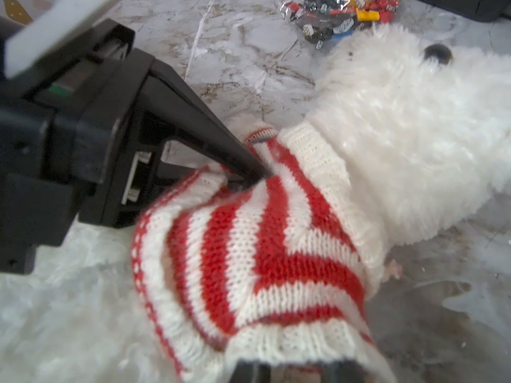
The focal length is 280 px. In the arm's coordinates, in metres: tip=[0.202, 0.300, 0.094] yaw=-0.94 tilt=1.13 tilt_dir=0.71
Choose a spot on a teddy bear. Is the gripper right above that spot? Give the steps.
Teddy bear: pixel (237, 276)
Where the gripper would land: (292, 329)
Offset right in the picture ≈ -0.017 m
Offset up in the picture ≈ 0.014 m
Picture right, in the arm's axes = (cos(yaw), sin(yaw)) = (cos(-0.94), sin(-0.94)) = (0.590, -0.808)
Picture up, in the arm's axes = (-sin(yaw), cos(yaw)) = (0.808, 0.590)
Move = offset right * picture right + offset up * picture up = -0.017 * (0.590, -0.808) + 0.014 * (0.808, 0.590) = (0.001, 0.022) m
Target = tip + move = (0.202, 0.300) + (0.001, 0.022) = (0.203, 0.322) m
Distance to move = sqrt(0.001^2 + 0.022^2) = 0.022 m
Lined up (within 0.02 m)? 0.022 >= 0.02, so no
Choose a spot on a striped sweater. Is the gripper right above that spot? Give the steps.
Striped sweater: pixel (259, 265)
Where the gripper would land: (292, 329)
Offset right in the picture ≈ -0.009 m
Offset up in the picture ≈ 0.016 m
Picture right, in the arm's axes = (cos(yaw), sin(yaw)) = (cos(-0.94), sin(-0.94)) = (0.590, -0.808)
Picture up, in the arm's axes = (-sin(yaw), cos(yaw)) = (0.808, 0.590)
Move = offset right * picture right + offset up * picture up = -0.009 * (0.590, -0.808) + 0.016 * (0.808, 0.590) = (0.008, 0.017) m
Target = tip + move = (0.202, 0.300) + (0.008, 0.017) = (0.210, 0.317) m
Distance to move = sqrt(0.008^2 + 0.017^2) = 0.019 m
Lined up (within 0.02 m)? 0.019 < 0.02, so yes
